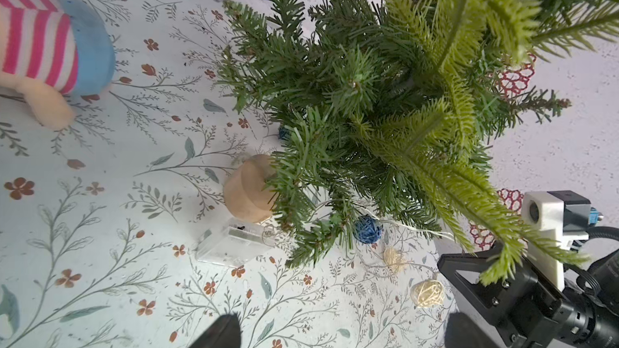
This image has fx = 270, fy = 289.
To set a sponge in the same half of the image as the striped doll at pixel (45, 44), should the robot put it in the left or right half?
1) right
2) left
2
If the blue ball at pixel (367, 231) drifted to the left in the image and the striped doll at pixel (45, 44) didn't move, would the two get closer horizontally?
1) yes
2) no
1
